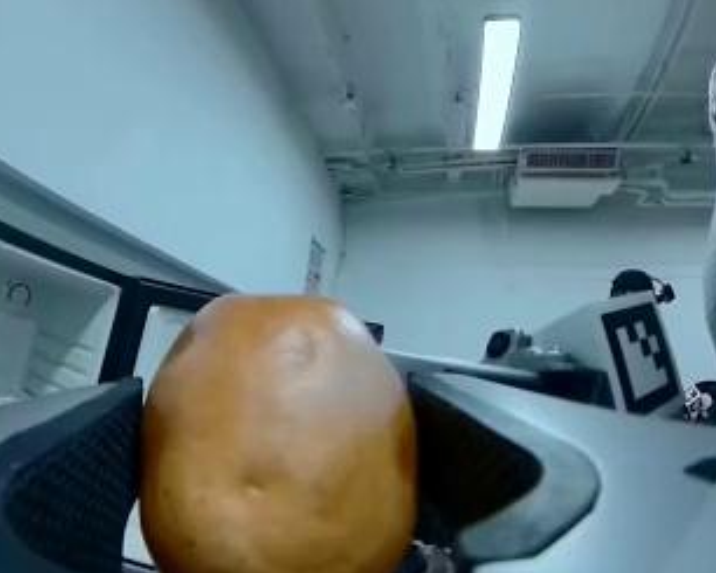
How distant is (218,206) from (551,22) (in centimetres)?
254.0

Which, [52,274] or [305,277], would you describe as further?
[305,277]

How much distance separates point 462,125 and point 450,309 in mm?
1691

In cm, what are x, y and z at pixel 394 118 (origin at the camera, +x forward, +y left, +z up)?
(296.4, -37.4, 148.4)

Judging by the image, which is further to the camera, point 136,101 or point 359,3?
point 359,3

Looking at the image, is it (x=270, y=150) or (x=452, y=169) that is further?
(x=452, y=169)

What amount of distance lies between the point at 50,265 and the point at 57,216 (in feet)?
2.725

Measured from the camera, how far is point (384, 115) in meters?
2.943

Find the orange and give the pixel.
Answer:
[279, 461]

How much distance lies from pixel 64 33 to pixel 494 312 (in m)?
3.671

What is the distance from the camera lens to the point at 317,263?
10.491 ft

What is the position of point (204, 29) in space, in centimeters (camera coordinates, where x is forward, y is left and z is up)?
(136.9, 74.3, 131.0)

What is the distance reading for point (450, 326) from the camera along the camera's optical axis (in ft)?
11.334

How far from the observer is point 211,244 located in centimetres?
169.7

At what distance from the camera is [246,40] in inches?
68.79

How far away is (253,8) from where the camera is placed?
1.687 metres

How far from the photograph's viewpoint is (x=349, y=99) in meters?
2.279

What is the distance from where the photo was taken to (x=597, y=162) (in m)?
2.717
